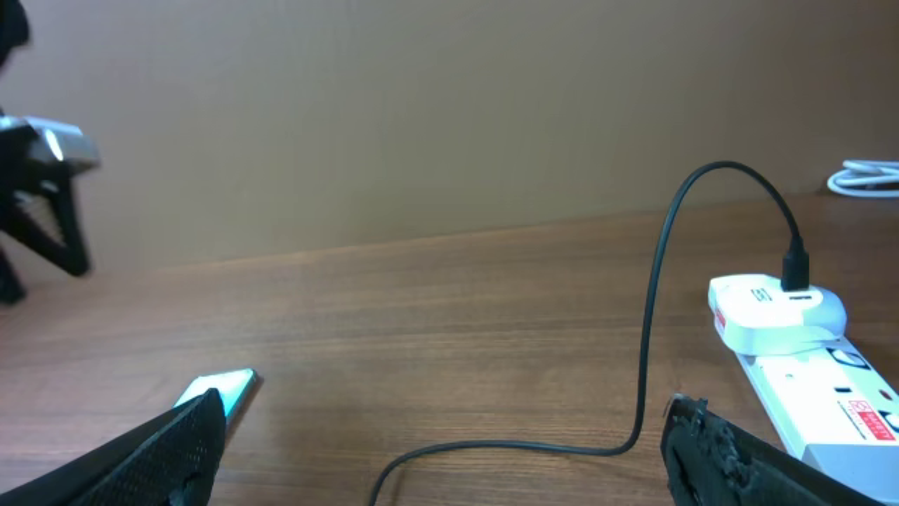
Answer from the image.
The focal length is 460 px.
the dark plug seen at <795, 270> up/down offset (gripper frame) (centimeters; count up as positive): -7.4
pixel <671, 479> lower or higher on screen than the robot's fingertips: lower
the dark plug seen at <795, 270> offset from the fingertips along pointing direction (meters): 0.216
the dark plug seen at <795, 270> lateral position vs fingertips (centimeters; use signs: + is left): -24.7
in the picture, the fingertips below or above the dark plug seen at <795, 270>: below
